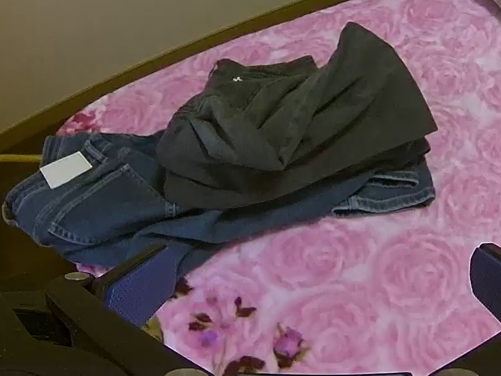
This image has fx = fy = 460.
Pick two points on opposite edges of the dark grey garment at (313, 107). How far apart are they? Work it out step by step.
Actual span ≈ 34.6 cm
Edge pixels: (157, 159), (410, 75)
Span in the image = √((410 − 157)² + (159 − 75)²) = 267 px
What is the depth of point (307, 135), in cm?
55.1
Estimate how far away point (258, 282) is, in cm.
56.7
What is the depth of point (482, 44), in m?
0.852
